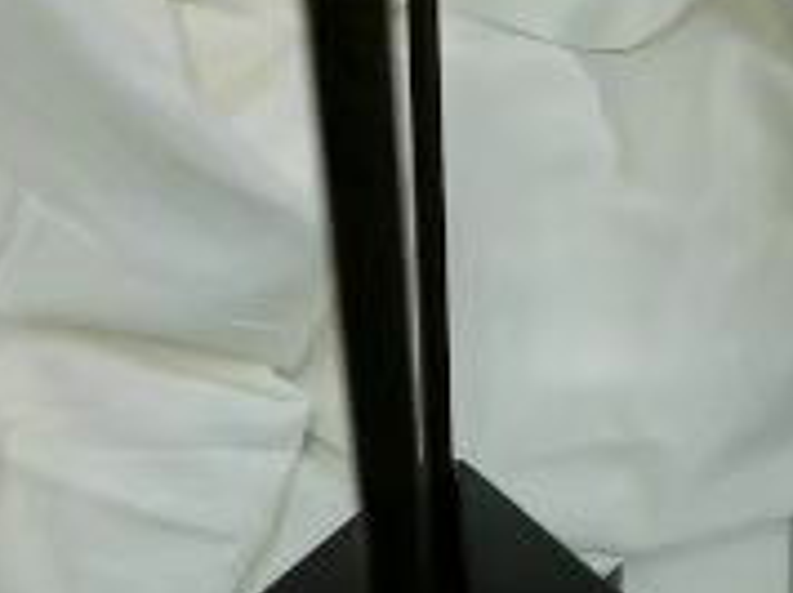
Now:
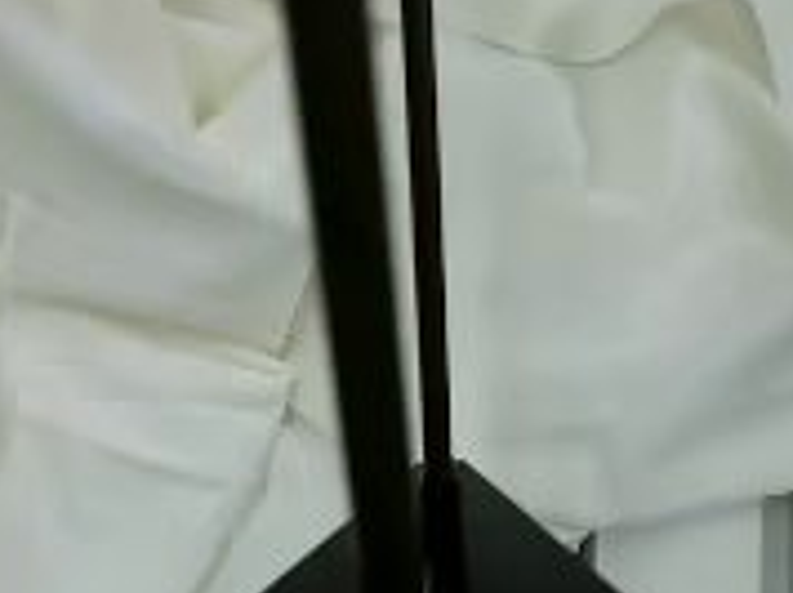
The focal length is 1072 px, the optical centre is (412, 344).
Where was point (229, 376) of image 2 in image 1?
[241, 402]
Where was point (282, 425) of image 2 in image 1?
[299, 459]
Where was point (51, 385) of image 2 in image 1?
[45, 418]
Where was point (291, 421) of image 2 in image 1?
[308, 450]
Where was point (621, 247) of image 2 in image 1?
[657, 252]
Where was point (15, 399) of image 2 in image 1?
[5, 435]
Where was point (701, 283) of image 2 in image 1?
[743, 290]
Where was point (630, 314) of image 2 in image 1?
[669, 325]
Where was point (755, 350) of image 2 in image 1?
out of view
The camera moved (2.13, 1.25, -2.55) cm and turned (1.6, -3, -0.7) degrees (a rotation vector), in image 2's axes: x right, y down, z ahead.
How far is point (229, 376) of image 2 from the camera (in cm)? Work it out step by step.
In image 1: (241, 402)
Lens distortion: small
With the camera's turn undone = (241, 402) rotated by (-1.6, 3, 0.7) degrees = (297, 430)
Shift in x = 297 - 229 = 68 px
Pixels from centre = 297 - 412 = -115 px
Depth = (focal length × move right - pixels from centre × move ahead) / shift = (1072 × 2.13 - (-115) × (-2.55)) / 68 = (2283.36 - 293.25) / 68 = 1990.11 / 68 = 29.3 cm
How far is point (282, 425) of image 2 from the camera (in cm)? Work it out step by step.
In image 1: (299, 459)
Lens distortion: small
With the camera's turn undone = (299, 459) rotated by (-1.6, 3, 0.7) degrees = (354, 488)
Shift in x = 354 - 282 = 72 px
Pixels from centre = 354 - 412 = -58 px
Depth = (focal length × move right - pixels from centre × move ahead) / shift = (1072 × 2.13 - (-58) × (-2.55)) / 72 = (2283.36 - 147.9) / 72 = 2135.46 / 72 = 29.7 cm
